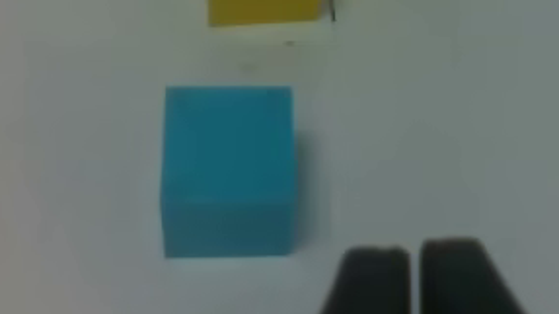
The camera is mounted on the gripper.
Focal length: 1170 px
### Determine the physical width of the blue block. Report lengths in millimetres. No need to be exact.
39 millimetres

